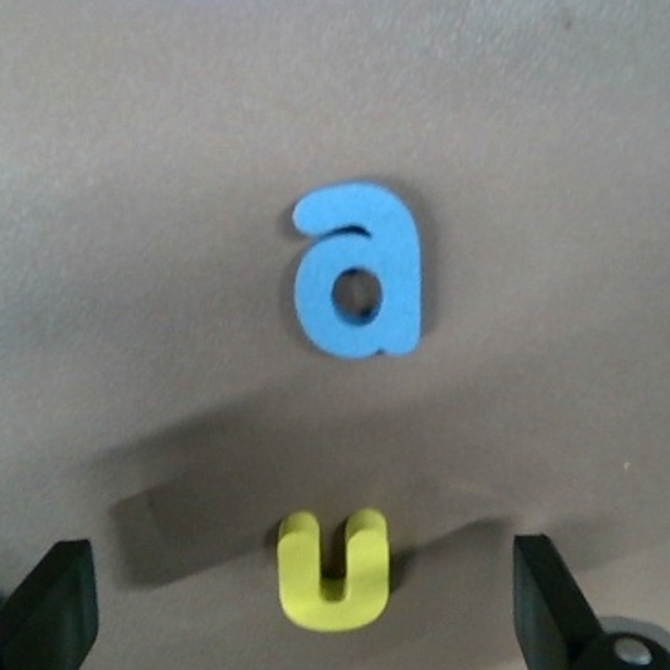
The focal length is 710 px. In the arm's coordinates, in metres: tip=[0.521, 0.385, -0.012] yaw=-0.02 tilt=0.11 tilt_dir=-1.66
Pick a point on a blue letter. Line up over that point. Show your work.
Blue letter: pixel (362, 223)
Spot straight below the gripper: (306, 547)
Gap right in the image ≈ 0.013 m
Gap up in the image ≈ 0.077 m
Image right, in the arm's axes = (cos(yaw), sin(yaw)) = (cos(-0.02), sin(-0.02)) = (1.000, -0.020)
Image up, in the arm's axes = (-sin(yaw), cos(yaw)) = (0.020, 1.000)
Move = gap right × image right + gap up × image up = 0.013 × (1.000, -0.020) + 0.077 × (0.020, 1.000) = (0.015, 0.077) m
Goal = tip + move = (0.521, 0.385) + (0.015, 0.077) = (0.536, 0.462) m
Distance to move = √(0.015² + 0.077²) = 0.078 m
Already lined up (within 0.02 m)? 0.078 ≥ 0.02, so no
